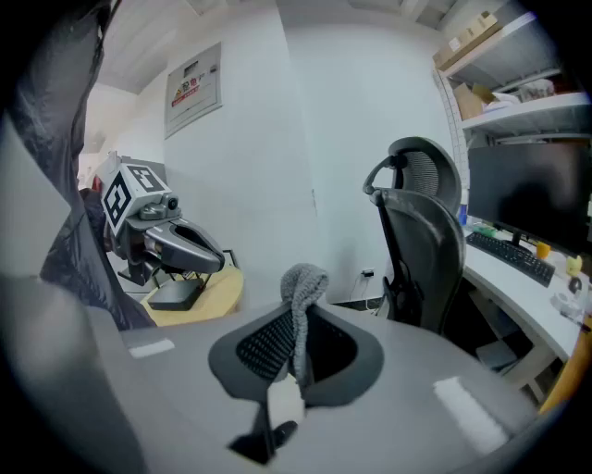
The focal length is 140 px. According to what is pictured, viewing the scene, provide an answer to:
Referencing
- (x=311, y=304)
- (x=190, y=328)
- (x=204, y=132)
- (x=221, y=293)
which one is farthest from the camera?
(x=204, y=132)

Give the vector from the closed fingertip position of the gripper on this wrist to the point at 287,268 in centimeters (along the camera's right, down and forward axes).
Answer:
(-4.5, 13.4, 65.6)

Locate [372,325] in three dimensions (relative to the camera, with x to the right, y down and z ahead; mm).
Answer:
(41, 50, 63)

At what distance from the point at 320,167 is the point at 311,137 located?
15.8 cm

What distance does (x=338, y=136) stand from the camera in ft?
1.934

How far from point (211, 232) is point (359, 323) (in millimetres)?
941

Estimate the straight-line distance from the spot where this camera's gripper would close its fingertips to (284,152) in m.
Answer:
0.638

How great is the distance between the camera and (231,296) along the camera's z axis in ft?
1.647

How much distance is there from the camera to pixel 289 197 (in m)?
0.639

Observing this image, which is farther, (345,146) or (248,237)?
(248,237)

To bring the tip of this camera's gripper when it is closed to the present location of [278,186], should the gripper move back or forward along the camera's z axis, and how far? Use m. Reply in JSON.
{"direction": "forward", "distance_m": 0.526}

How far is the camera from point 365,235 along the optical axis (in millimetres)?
770

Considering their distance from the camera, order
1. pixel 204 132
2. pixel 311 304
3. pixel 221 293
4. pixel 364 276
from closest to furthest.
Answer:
pixel 311 304, pixel 221 293, pixel 204 132, pixel 364 276

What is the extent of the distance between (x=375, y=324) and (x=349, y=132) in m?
0.784

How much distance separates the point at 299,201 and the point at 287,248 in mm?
251

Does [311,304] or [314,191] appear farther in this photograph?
[314,191]

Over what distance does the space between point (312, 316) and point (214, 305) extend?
1.749 feet

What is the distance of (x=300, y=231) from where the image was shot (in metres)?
0.682

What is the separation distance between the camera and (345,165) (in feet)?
2.079

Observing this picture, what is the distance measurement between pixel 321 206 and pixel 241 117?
624mm

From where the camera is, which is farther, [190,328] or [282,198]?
[282,198]

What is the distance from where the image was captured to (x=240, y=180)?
2.156 ft

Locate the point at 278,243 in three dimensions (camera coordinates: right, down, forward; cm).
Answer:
(-9.3, 5.0, 72.7)

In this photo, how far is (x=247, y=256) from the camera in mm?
800

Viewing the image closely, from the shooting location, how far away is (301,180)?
1.986 ft

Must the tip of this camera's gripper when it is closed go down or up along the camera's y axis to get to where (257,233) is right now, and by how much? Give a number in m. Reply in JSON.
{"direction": "up", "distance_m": 0.057}

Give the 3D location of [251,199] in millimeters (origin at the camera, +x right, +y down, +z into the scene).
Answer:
(-231, -178, 680)
